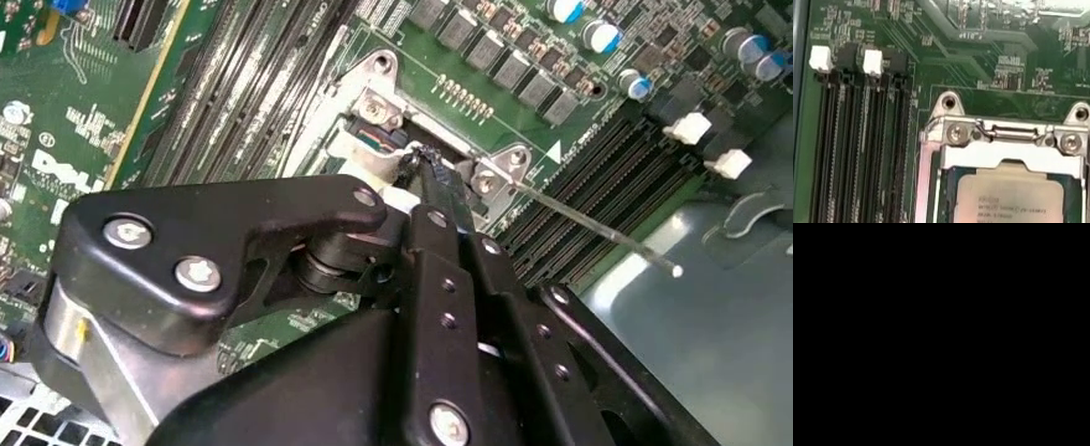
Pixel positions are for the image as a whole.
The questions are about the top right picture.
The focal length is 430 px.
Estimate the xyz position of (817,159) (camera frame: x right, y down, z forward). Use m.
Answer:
(-0.051, 0.020, 0.181)

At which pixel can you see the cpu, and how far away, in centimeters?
(1006, 221), 16.8 centimeters

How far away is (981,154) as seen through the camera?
0.172 metres

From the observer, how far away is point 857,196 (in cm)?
18.0

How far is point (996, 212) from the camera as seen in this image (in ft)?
0.553

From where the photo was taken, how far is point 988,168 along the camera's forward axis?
172 mm

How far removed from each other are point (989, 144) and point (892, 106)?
4.4 cm

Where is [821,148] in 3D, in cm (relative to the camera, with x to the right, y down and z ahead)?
(-5.0, 1.6, 18.1)

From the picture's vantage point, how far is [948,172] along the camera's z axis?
174 millimetres

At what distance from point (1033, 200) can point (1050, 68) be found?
0.183 feet

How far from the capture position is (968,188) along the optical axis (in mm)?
170

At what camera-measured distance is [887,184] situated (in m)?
0.179

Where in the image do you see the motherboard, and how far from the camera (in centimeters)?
(987, 17), 18.2 centimeters

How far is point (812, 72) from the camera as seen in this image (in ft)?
0.600

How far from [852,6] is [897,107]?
1.89 inches

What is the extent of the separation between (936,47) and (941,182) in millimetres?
57
